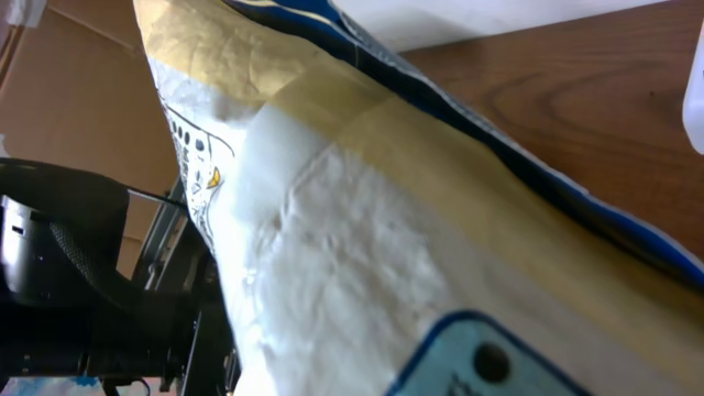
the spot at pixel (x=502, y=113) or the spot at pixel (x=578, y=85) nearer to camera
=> The spot at pixel (x=578, y=85).
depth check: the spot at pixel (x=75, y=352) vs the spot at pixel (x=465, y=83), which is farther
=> The spot at pixel (x=465, y=83).
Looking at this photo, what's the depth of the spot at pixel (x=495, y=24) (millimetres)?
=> 496 mm.
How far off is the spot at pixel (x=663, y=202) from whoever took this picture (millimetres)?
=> 276 mm.
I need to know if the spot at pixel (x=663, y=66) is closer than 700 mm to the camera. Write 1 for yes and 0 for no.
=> 1
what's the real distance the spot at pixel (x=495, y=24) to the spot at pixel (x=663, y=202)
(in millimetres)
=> 332 mm.
